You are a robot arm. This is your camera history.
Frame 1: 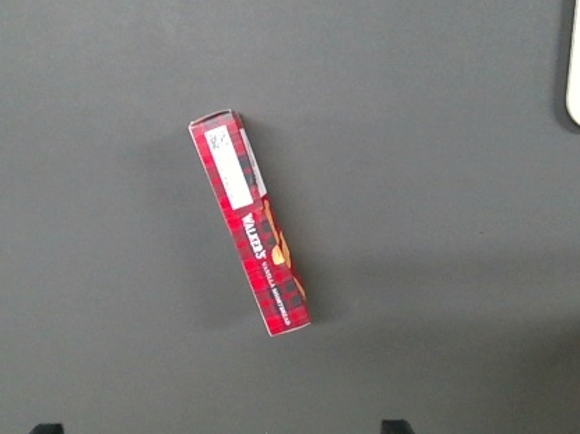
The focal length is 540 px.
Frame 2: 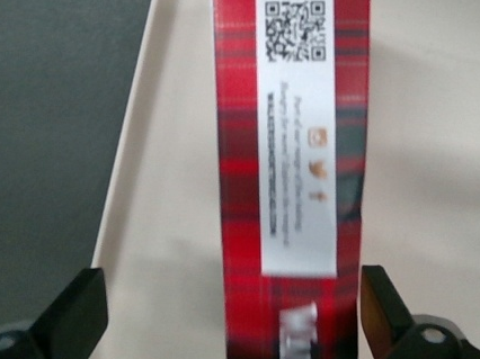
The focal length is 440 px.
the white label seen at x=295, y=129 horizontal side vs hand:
right
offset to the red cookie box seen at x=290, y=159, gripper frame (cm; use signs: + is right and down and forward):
(2, -5, -4)
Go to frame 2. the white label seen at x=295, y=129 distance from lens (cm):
11
